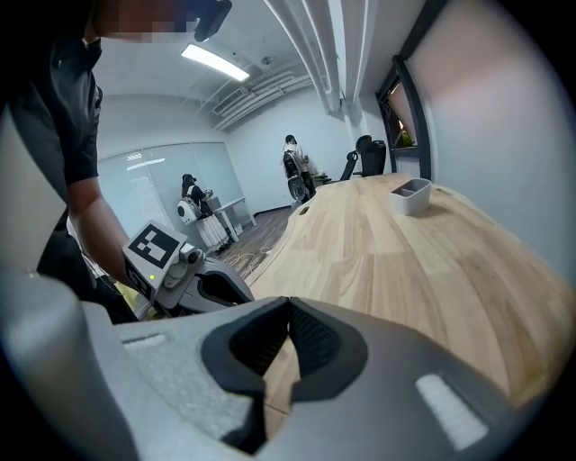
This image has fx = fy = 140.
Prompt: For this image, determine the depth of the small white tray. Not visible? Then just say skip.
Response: 30.8 centimeters

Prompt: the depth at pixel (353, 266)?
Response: 25.5 centimeters

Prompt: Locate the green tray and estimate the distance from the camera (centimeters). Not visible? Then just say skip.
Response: skip

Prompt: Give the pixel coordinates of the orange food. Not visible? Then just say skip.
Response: skip

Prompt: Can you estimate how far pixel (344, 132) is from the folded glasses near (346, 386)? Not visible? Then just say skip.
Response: skip

